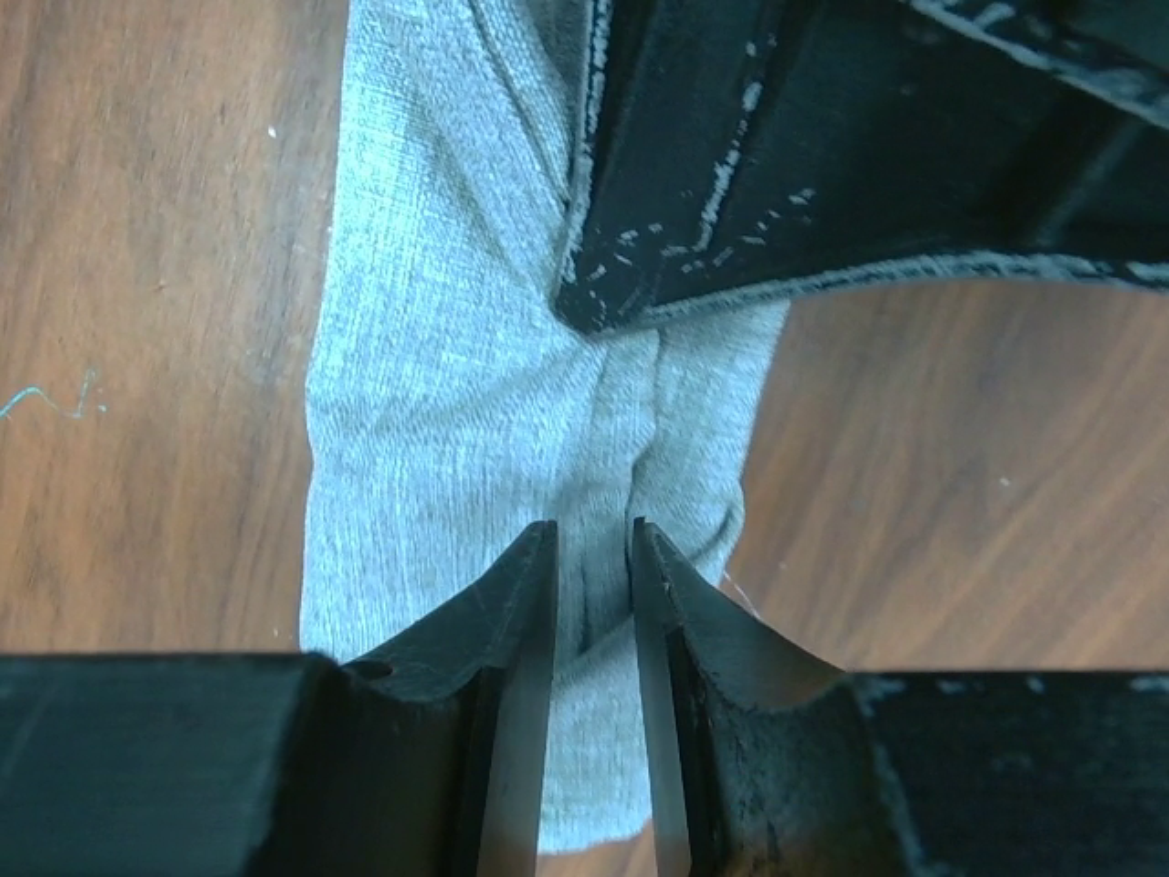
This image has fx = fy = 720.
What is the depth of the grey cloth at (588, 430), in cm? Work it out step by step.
Actual size ≈ 9.0 cm
Opposite edges: (308, 398), (743, 448)
Apparent size = √((743 - 308)² + (448 - 398)²) = 438 px
Distance = focal length · actual size / apparent size = 720 · 9.0 / 438 = 14.8 cm
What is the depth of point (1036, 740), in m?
0.032
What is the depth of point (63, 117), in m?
0.145
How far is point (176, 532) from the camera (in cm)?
17.1
